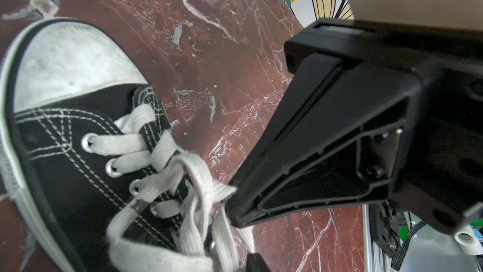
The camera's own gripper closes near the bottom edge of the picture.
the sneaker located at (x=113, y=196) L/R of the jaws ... left
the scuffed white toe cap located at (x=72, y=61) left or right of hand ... left
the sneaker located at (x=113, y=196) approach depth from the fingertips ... 2.6cm
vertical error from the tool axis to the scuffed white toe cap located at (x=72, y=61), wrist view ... up by 7.5cm
